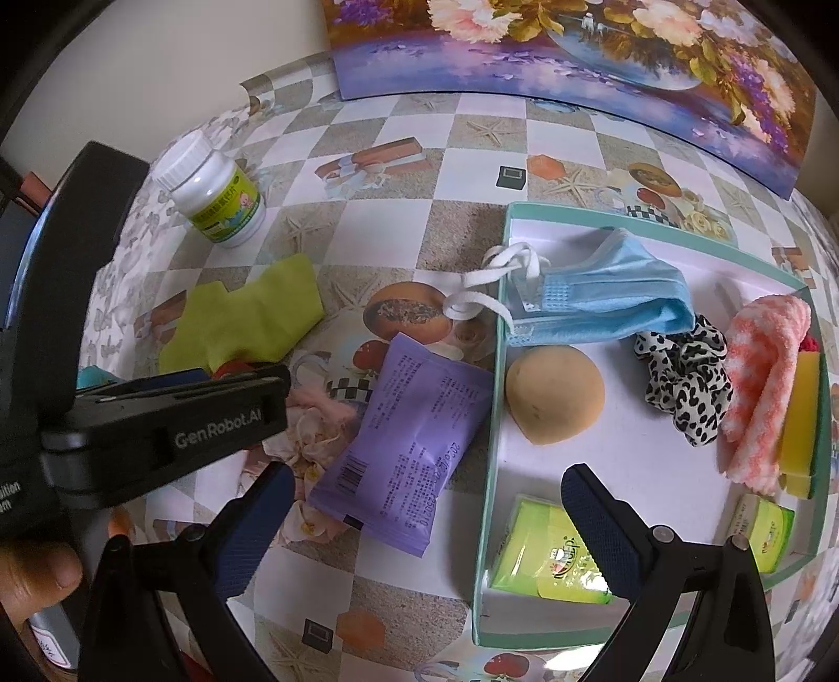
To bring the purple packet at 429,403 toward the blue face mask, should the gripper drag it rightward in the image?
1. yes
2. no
1

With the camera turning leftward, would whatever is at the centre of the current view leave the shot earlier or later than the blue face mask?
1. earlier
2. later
2

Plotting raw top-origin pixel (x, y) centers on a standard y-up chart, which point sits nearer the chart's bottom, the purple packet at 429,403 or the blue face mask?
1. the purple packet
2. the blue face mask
2

